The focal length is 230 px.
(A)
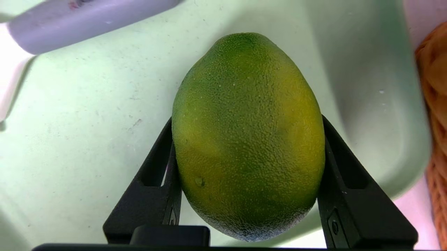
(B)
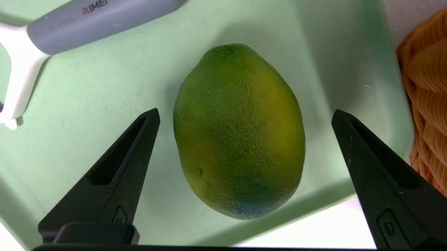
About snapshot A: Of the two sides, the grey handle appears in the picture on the left.
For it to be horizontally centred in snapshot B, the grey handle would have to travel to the right.
